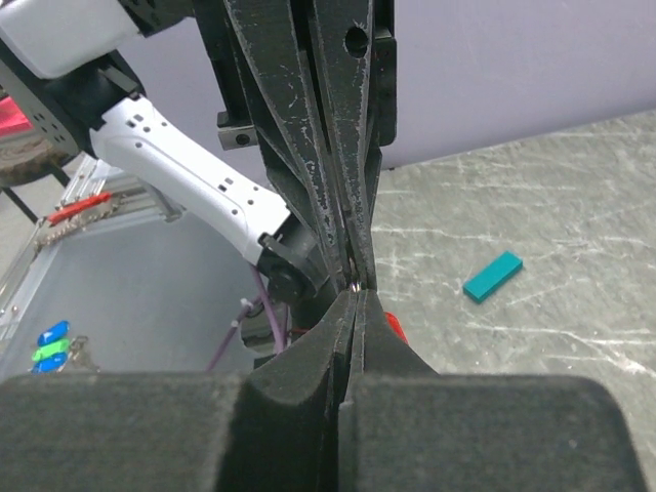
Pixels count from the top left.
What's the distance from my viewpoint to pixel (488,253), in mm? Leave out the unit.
539
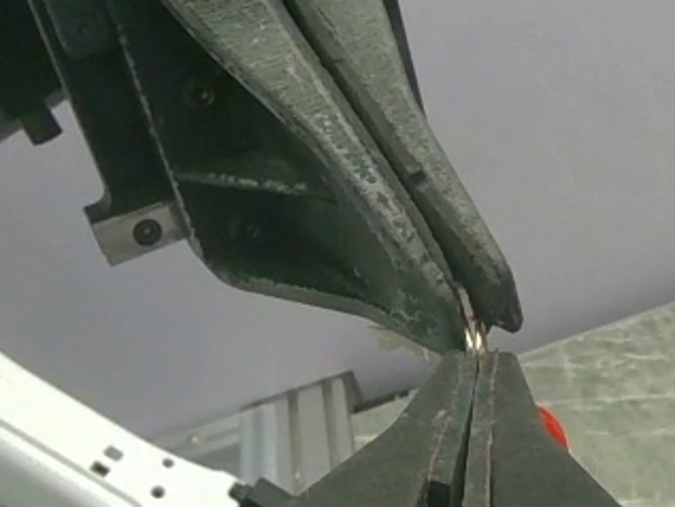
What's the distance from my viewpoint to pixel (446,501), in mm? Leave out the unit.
84
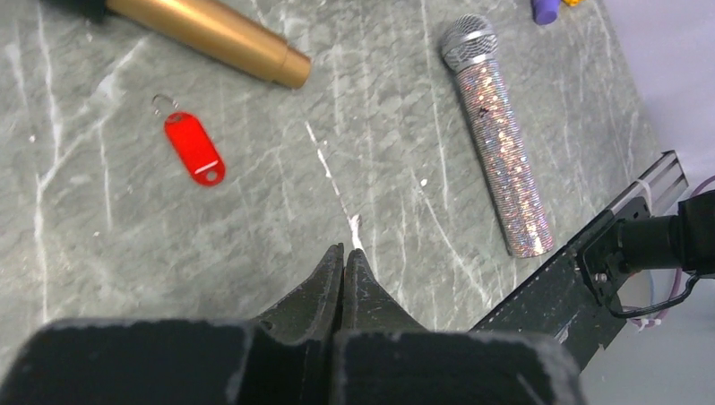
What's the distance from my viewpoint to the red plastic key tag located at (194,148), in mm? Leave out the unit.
239
